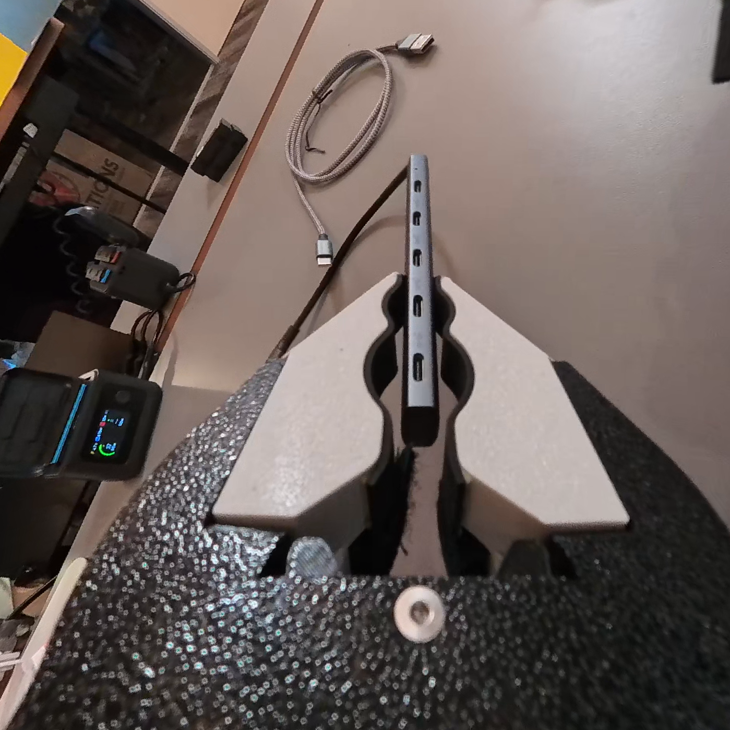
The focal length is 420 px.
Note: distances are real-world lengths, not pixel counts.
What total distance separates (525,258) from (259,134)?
0.349 metres

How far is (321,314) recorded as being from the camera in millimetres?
252

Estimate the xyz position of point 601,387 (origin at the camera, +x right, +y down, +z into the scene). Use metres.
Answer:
(0.079, 0.007, 0.132)

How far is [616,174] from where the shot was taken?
0.474ft

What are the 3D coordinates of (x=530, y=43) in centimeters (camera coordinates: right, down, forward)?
(8.6, -16.8, 19.3)

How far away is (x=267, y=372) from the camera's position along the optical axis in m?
0.096

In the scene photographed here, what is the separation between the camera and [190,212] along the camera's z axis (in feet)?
1.540

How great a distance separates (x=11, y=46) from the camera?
4.512 ft

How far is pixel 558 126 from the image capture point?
0.168 meters

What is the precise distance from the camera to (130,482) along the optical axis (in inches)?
14.23

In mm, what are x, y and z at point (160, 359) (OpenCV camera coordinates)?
(-176, -10, 398)

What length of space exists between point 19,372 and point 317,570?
379mm

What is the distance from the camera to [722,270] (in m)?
0.114

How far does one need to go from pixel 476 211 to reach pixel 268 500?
166 millimetres

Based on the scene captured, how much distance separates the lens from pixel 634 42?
5.97 inches
